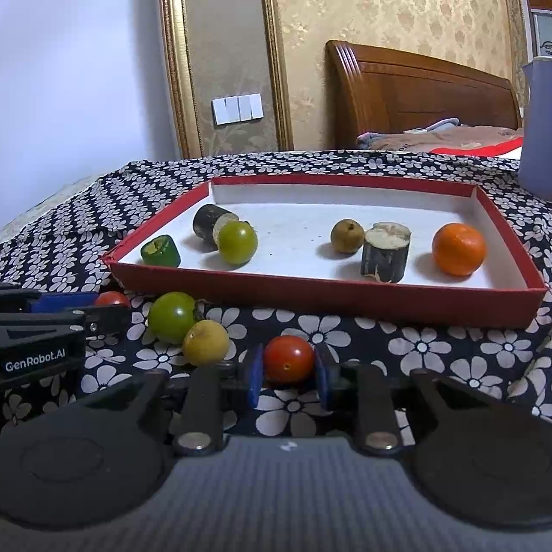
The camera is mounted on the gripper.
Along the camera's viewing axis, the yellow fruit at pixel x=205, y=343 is 172 mm out.
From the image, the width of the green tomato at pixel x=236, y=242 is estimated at 33 mm.
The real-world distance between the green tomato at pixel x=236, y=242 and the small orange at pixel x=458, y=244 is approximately 169 mm.
